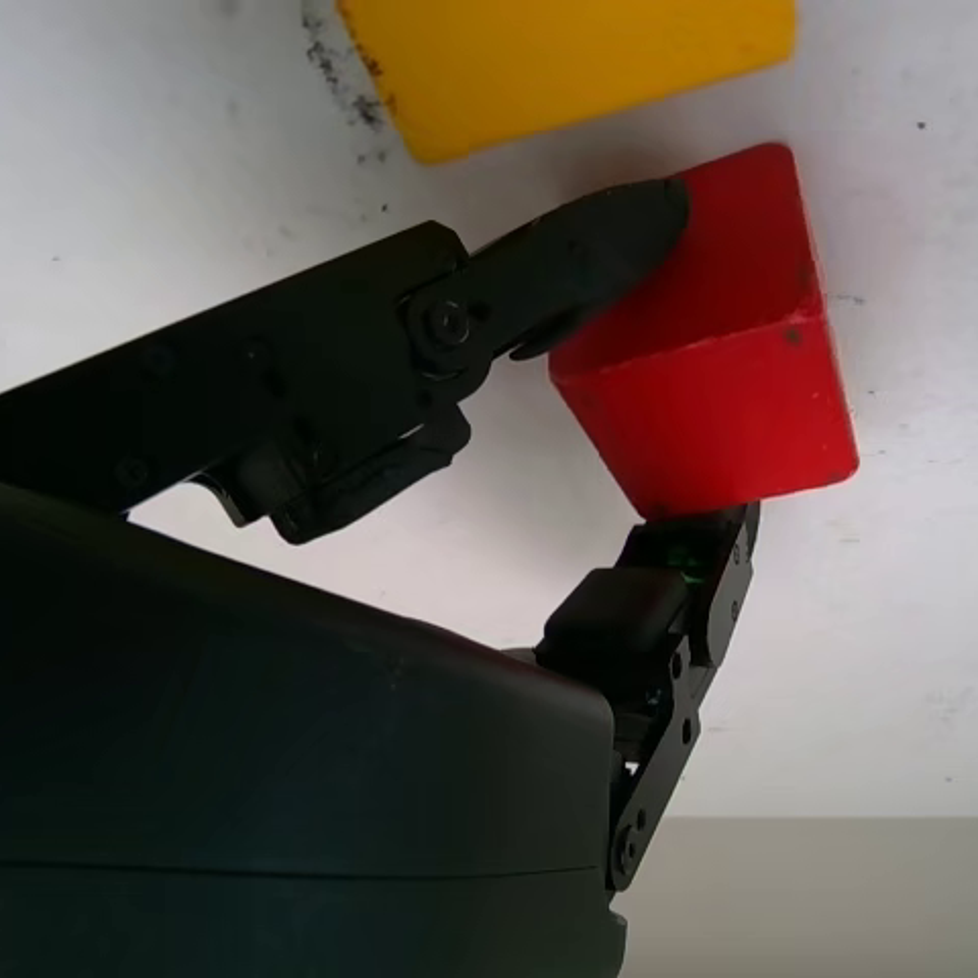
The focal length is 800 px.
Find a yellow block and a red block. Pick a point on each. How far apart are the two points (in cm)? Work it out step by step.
Yellow block: at (553, 62), depth ≈ 9.1 cm
Red block: at (716, 379), depth ≈ 12.4 cm
Gap in the image plane ≈ 4.1 cm
Depth gap = 12.4 - 9.1 = 3.3 cm
Straight-line distance = √(gap in the image plane² + depth gap²) = √(4.1² + 3.3²) = 5.3 cm
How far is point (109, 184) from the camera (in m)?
0.16
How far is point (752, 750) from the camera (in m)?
0.43
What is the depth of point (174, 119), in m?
0.15
